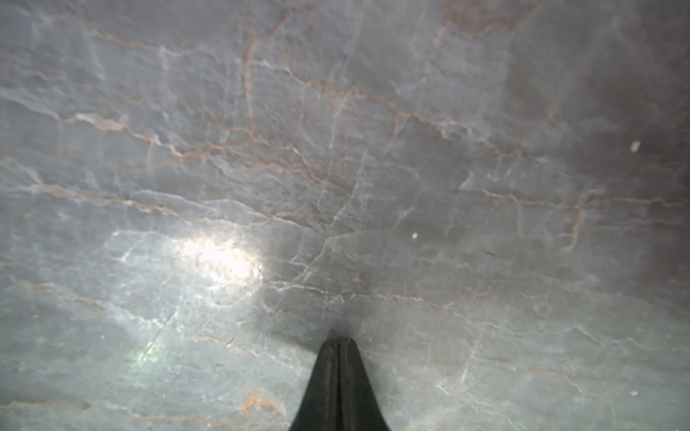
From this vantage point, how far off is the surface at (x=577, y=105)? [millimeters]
Close to 74 millimeters.
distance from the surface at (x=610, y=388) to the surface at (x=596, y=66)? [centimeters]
About 13.2 centimeters apart.
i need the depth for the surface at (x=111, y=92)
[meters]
That's 0.066 meters.
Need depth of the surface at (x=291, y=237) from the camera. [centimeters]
Somewhere near 8.2 centimeters.
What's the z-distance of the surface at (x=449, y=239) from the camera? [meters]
The surface at (x=449, y=239) sits about 0.085 meters away.
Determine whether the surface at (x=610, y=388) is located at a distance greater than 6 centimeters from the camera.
yes
